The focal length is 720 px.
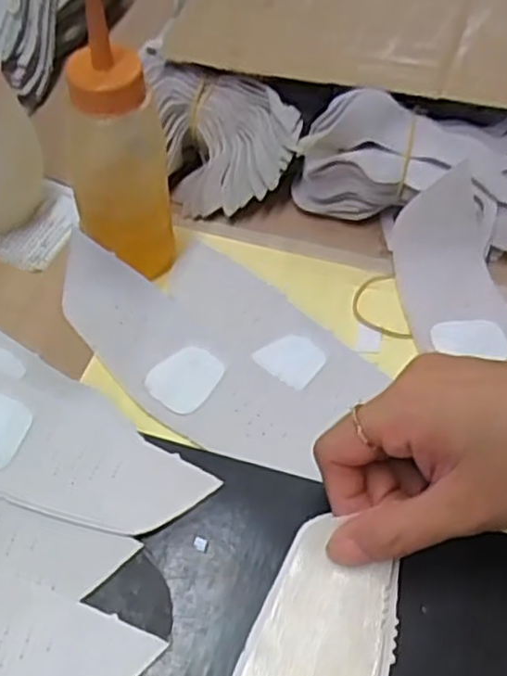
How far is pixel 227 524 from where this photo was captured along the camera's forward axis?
0.296m

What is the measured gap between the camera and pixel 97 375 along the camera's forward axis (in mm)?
379

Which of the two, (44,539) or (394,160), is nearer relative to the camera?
(44,539)

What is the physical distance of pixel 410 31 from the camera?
1.451 ft

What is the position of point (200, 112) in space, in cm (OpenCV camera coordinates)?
(-3.2, -12.6, 44.5)

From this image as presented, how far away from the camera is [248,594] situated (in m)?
0.277

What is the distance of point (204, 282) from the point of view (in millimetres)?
412

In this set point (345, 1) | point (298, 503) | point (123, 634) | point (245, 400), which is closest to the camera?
point (123, 634)

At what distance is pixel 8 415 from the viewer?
0.318 m

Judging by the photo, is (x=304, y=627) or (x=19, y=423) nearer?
(x=304, y=627)

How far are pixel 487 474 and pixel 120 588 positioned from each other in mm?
149

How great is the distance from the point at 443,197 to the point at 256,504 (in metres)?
0.205

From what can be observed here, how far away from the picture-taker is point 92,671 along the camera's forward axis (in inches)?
10.01

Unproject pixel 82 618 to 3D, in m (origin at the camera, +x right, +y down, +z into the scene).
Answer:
(-0.068, 0.111, 0.266)

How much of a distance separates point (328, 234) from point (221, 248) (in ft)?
0.211

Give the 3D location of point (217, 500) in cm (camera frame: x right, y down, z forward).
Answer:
(-1.6, 7.1, 30.2)

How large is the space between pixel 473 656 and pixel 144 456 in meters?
0.159

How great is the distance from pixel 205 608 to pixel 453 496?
0.350ft

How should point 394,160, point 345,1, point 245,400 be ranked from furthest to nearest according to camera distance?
1. point 345,1
2. point 394,160
3. point 245,400

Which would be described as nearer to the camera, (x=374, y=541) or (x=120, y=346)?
(x=374, y=541)

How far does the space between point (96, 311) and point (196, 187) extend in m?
0.106

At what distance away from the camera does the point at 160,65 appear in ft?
1.485

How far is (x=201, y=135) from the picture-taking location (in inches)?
17.55
